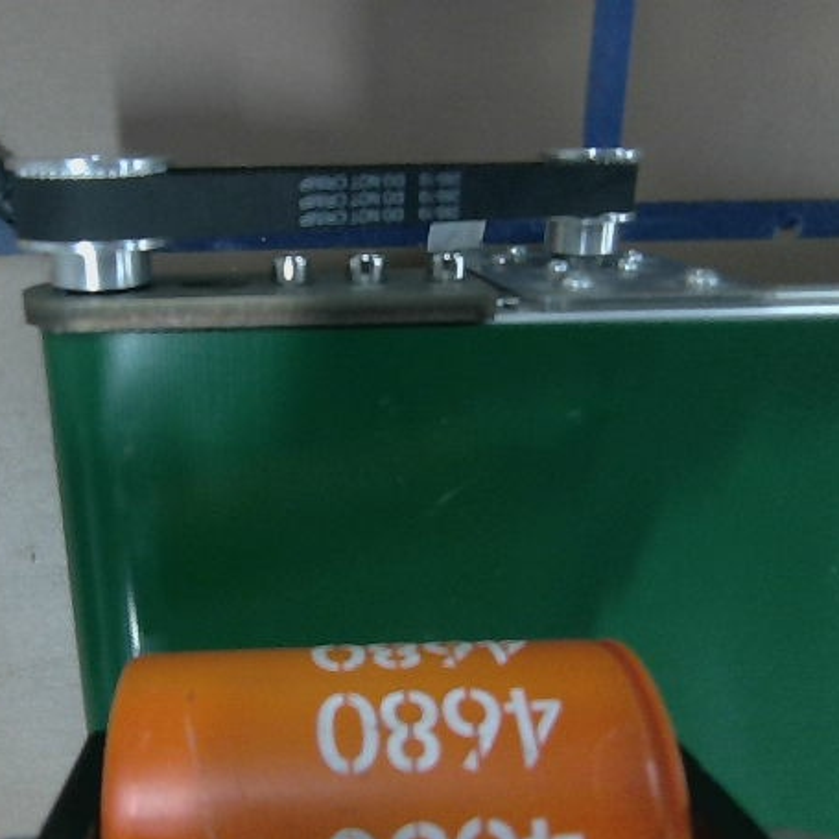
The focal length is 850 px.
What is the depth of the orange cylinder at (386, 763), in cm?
12.5
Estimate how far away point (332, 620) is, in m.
0.170
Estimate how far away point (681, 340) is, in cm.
15.7
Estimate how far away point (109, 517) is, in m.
0.157
